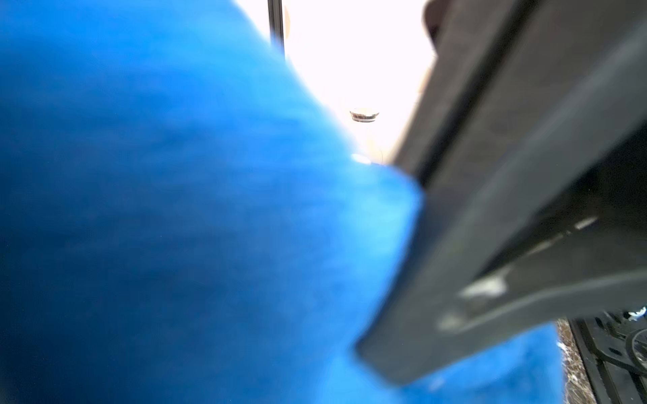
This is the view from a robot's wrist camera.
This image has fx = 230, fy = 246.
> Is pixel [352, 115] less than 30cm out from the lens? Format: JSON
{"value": false}
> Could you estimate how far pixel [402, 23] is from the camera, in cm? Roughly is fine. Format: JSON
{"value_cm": 54}
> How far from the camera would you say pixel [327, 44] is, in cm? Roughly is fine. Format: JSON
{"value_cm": 64}
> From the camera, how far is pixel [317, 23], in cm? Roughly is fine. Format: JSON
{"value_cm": 63}
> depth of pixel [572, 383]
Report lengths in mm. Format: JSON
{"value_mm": 244}
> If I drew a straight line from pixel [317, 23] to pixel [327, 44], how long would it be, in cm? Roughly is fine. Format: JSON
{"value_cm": 6}
